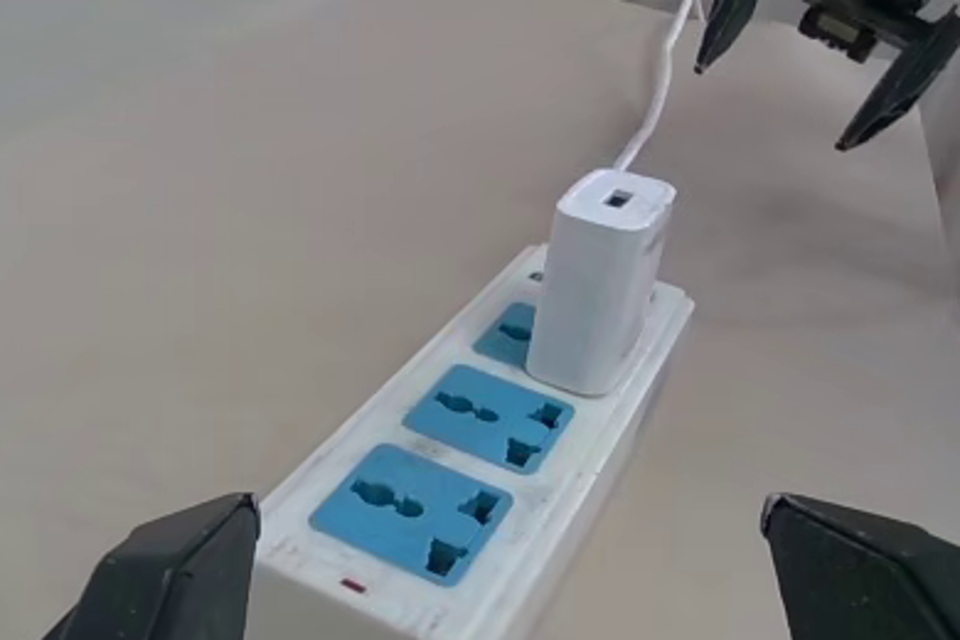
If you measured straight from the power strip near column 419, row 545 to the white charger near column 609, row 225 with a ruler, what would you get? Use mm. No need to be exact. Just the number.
87
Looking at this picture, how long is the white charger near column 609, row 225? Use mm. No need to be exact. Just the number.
56
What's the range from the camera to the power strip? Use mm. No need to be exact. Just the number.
193
